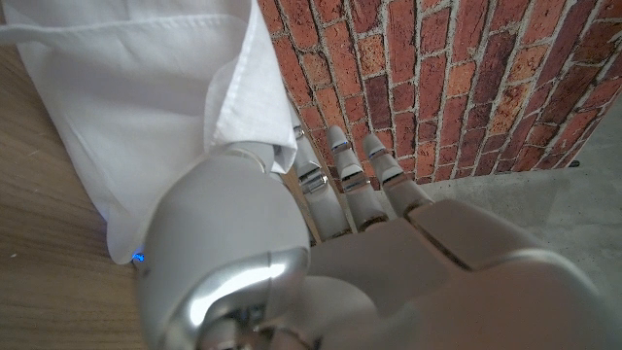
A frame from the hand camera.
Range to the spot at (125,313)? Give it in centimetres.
Its depth is about 21.2 cm.

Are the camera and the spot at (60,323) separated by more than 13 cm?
yes

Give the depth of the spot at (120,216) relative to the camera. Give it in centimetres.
Approximately 19.3 cm.

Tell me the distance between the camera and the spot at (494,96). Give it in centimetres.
The depth is 59.5 cm.

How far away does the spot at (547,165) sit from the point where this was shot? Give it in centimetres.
Looks like 80.8 cm.

